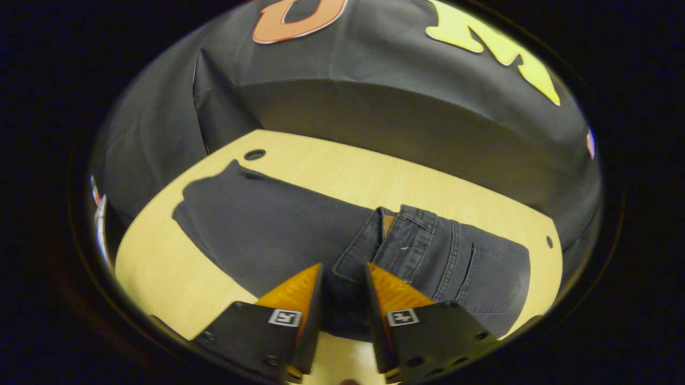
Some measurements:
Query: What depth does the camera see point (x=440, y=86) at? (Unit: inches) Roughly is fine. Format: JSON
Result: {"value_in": 9}
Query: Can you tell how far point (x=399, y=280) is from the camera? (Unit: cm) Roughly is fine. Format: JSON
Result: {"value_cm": 11}
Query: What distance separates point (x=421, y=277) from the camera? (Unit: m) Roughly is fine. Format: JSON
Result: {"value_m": 0.15}
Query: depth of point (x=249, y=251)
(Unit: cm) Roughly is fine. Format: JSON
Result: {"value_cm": 17}
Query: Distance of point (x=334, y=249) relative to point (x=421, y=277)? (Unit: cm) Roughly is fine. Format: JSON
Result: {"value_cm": 11}
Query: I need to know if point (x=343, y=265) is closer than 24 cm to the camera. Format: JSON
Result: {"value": true}
